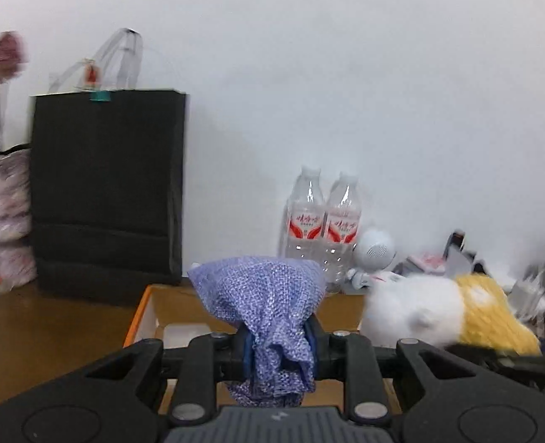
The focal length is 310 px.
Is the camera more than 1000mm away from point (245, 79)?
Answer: no
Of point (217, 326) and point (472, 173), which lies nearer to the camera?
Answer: point (217, 326)
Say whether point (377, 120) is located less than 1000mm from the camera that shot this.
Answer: yes
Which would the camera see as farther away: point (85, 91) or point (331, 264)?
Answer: point (331, 264)
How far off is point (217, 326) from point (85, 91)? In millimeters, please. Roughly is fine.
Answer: 388mm
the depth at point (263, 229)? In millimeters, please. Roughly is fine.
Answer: 561mm
